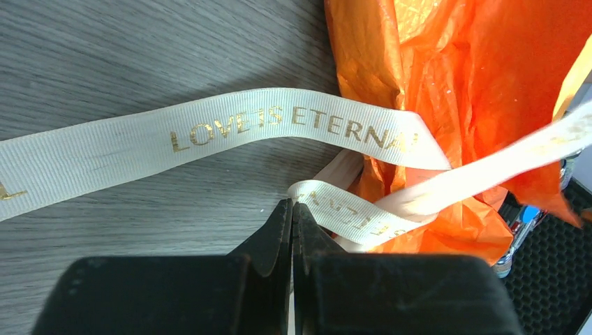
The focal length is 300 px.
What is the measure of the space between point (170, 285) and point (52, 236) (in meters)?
0.11

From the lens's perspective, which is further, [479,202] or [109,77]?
[479,202]

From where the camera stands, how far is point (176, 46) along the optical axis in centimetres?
10.6

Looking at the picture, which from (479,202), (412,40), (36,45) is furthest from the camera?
(479,202)

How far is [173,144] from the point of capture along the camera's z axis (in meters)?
0.12

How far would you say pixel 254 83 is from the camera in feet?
0.43

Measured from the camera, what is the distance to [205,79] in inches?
4.64

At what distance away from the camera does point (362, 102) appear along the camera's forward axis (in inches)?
5.05

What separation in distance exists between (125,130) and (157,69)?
2.5 centimetres

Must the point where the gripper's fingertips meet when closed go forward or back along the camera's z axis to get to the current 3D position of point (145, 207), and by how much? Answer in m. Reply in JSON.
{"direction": "back", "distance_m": 0.025}

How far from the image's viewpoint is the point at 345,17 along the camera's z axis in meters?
0.11

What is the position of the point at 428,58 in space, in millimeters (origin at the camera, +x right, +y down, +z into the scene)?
(68, -56, 153)

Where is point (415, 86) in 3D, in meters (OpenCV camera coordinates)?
(0.062, -0.043, 0.156)

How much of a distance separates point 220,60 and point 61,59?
0.05 metres

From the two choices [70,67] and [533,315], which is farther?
[533,315]

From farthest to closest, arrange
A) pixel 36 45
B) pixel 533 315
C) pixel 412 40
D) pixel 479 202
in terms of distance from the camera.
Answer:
pixel 533 315 > pixel 479 202 > pixel 412 40 > pixel 36 45

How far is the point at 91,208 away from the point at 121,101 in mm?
42

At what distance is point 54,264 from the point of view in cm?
11.1

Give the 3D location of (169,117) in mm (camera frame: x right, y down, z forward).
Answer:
(-48, -19, 115)

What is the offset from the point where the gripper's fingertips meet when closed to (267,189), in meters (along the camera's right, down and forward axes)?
(-0.013, -0.007, 0.015)

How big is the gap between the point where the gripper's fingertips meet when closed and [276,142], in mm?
33

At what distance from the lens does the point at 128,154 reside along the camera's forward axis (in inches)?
4.36

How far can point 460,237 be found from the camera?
209mm

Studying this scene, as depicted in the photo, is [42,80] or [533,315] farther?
[533,315]

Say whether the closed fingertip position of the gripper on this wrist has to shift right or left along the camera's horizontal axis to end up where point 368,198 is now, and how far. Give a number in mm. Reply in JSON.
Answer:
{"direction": "right", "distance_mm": 42}

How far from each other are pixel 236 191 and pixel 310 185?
0.04m
